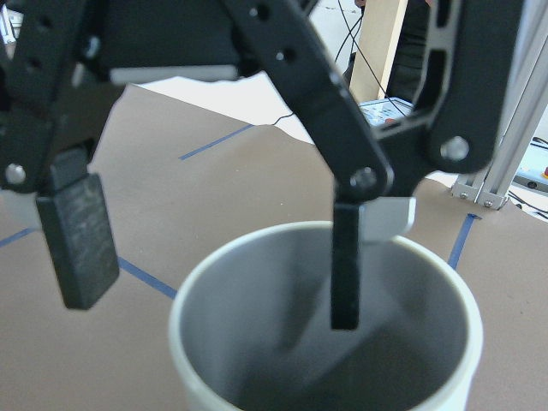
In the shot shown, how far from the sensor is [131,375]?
29.9 cm

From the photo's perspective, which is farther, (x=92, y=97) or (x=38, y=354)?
(x=38, y=354)

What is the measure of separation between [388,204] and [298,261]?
4.9cm

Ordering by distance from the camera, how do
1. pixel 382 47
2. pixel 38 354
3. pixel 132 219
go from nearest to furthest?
1. pixel 38 354
2. pixel 132 219
3. pixel 382 47

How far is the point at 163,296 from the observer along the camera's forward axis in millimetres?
368

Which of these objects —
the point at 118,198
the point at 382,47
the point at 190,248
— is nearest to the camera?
the point at 190,248

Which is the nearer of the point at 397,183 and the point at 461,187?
the point at 397,183

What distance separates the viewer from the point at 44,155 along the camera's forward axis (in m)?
0.092

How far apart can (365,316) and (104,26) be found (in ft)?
0.408

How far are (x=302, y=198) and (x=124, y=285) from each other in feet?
0.842

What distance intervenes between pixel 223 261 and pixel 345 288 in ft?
0.142

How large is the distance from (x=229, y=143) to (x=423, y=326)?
561mm

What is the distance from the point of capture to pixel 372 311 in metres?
0.146

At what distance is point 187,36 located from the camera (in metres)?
0.087

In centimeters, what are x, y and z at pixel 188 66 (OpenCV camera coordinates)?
(-2.0, -3.1, 9.0)

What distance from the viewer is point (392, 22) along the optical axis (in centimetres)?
109.2

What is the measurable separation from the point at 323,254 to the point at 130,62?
3.49 inches

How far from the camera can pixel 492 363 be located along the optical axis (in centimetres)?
33.9

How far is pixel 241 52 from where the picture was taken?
88 millimetres

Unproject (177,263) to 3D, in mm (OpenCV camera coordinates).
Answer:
(-100, 61, 407)

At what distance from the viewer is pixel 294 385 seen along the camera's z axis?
0.524 ft

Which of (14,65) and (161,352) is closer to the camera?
(14,65)

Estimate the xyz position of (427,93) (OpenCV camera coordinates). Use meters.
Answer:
(0.040, -0.029, 0.105)
